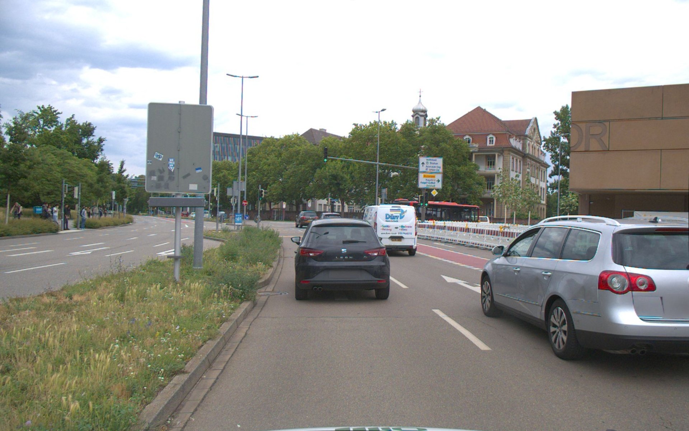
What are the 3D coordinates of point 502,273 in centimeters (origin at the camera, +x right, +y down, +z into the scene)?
(216, 83, 822)

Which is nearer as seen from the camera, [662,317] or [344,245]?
[662,317]

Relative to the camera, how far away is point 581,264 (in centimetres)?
597

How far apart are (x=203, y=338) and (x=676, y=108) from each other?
27.2 meters

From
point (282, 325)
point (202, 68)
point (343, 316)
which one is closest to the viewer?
point (282, 325)

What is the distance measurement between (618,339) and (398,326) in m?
3.20

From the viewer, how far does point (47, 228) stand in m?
35.9

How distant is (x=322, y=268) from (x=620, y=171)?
903 inches

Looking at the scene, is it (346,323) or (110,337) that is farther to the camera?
(346,323)

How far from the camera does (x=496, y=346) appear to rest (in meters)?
6.67

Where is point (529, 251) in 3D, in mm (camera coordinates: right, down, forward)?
(2475, 524, 7981)

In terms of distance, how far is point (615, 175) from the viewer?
1103 inches

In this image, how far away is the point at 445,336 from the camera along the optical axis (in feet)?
23.7

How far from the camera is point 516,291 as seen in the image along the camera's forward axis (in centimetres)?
772

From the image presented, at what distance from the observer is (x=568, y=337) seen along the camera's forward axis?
6.15 metres

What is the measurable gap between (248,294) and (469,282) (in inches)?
235

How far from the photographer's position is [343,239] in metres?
9.63

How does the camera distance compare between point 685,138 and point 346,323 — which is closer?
point 346,323

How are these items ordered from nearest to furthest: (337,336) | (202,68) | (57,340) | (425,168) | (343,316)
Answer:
(57,340), (337,336), (343,316), (202,68), (425,168)

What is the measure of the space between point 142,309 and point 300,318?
2196 millimetres

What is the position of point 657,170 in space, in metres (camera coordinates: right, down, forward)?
(14.41, -1.86, 27.17)

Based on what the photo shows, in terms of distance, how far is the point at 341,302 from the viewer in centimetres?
1015

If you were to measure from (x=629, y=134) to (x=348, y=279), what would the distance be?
76.0 feet
